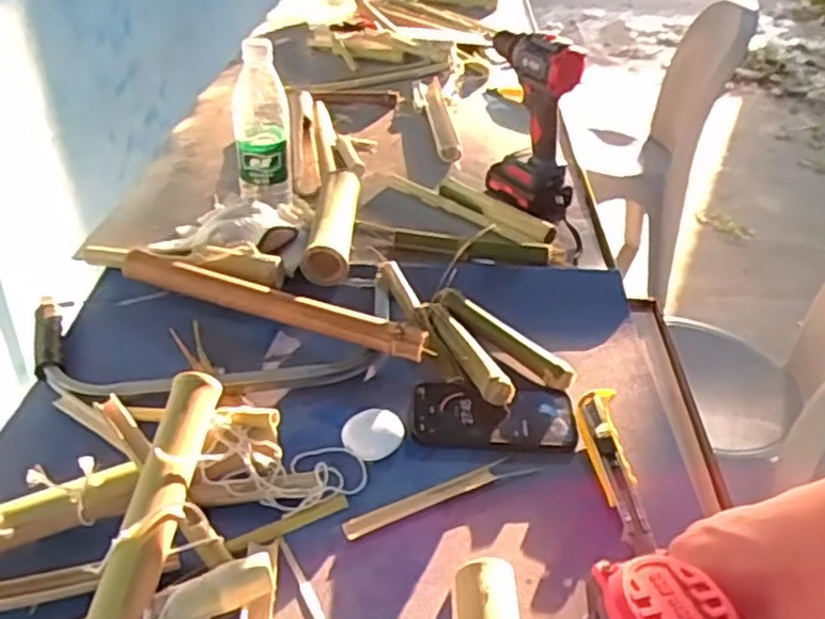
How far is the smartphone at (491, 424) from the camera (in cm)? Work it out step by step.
Edge pixels: (409, 413), (574, 421)
True size across the line of sight ≈ 15.2 cm
Size in the image = sqrt((574 - 409)^2 + (421 - 413)^2) = 165 px
Focal length ≈ 730 px
Depth = focal length * true size / size in the image = 730 * 15.2 / 165 = 67.2 cm
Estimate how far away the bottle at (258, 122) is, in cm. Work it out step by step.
Edge pixels: (258, 37), (264, 203)
True size across the line of sight ≈ 20.4 cm
Size in the image = sqrt((264 - 258)^2 + (203 - 37)^2) = 166 px
Depth = focal length * true size / size in the image = 730 * 20.4 / 166 = 89.7 cm
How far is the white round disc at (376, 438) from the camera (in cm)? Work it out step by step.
Edge pixels: (340, 433), (405, 433)
True size across the line of sight ≈ 5.6 cm
Size in the image = 405 - 340 = 65 px
Depth = focal length * true size / size in the image = 730 * 5.6 / 65 = 62.9 cm
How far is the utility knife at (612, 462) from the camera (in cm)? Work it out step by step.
Edge pixels: (592, 391), (636, 556)
True size across the line of sight ≈ 14.5 cm
Size in the image = sqrt((636 - 592)^2 + (556 - 391)^2) = 171 px
Depth = focal length * true size / size in the image = 730 * 14.5 / 171 = 61.9 cm
